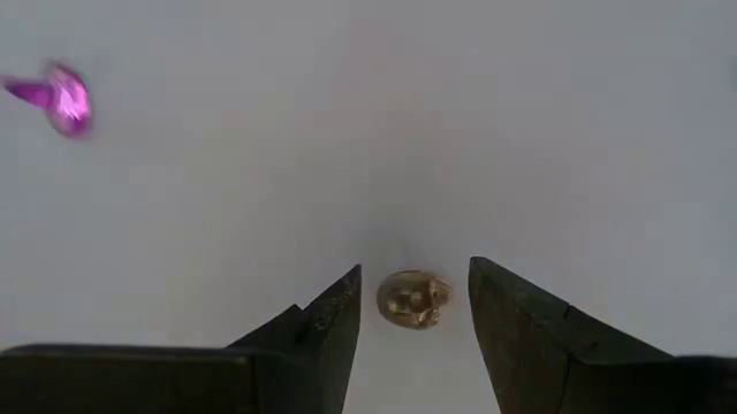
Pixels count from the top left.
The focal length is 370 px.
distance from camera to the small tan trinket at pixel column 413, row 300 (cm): 12.3
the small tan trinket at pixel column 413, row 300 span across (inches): 0.8
